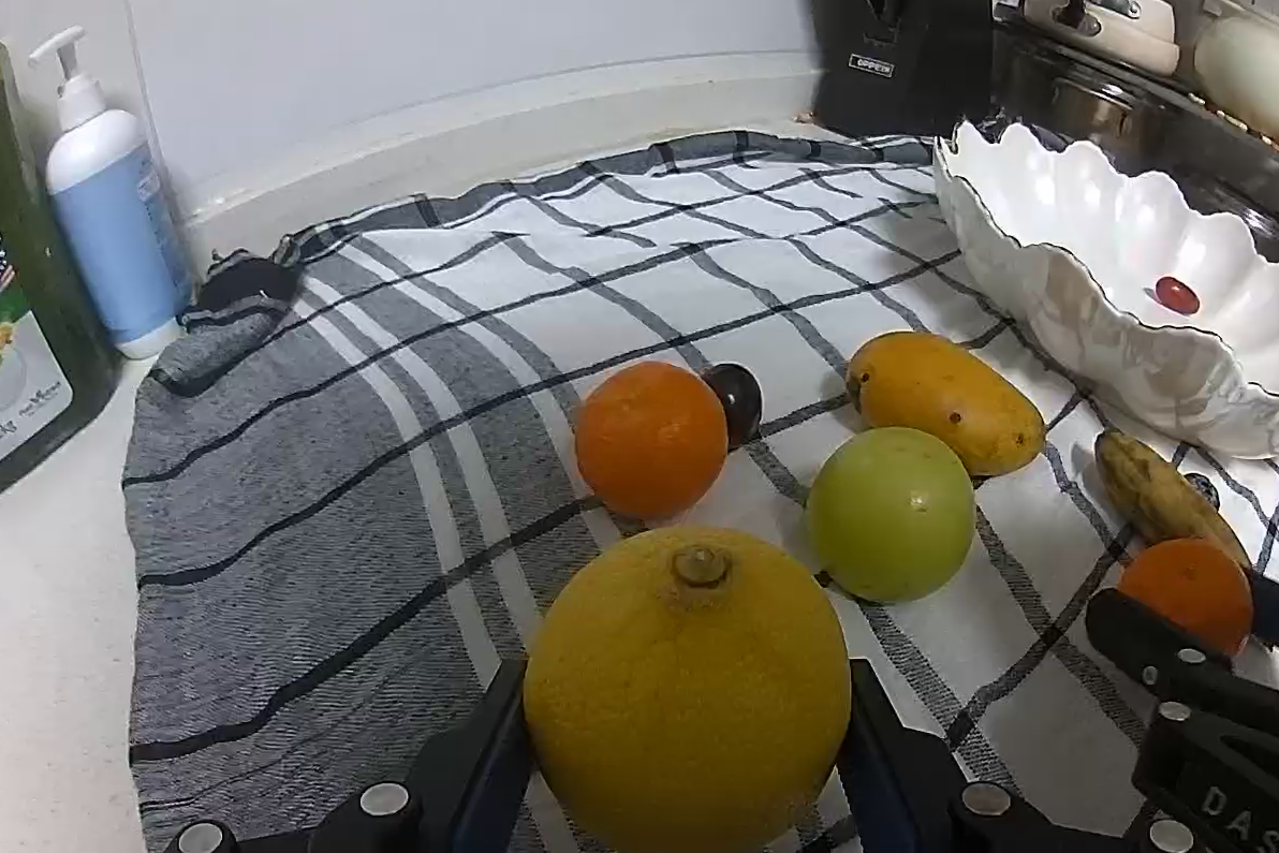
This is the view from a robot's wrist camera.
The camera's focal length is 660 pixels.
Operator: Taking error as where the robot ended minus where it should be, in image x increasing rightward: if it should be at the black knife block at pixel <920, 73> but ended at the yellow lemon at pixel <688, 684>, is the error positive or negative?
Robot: negative
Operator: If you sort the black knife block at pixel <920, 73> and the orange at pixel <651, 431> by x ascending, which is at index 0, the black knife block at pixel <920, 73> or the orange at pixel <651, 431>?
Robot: the orange
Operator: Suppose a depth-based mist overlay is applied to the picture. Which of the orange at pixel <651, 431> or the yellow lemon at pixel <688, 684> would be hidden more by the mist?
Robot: the orange
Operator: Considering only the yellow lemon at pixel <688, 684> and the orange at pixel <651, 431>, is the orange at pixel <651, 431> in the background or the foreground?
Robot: the background
